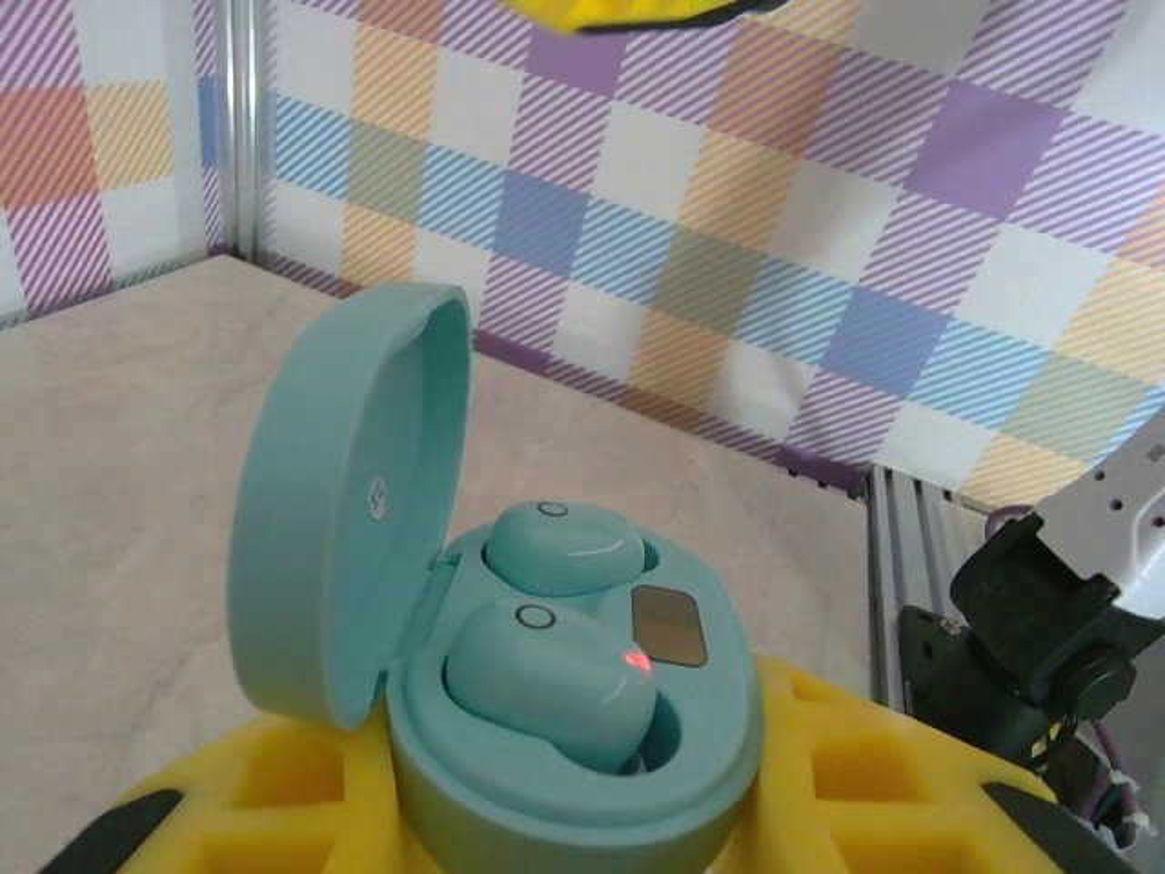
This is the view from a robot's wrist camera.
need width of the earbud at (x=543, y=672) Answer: 1.2 cm
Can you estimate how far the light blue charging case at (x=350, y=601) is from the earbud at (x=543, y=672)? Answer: 2.2 cm
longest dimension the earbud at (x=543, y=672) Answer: 2.0 cm
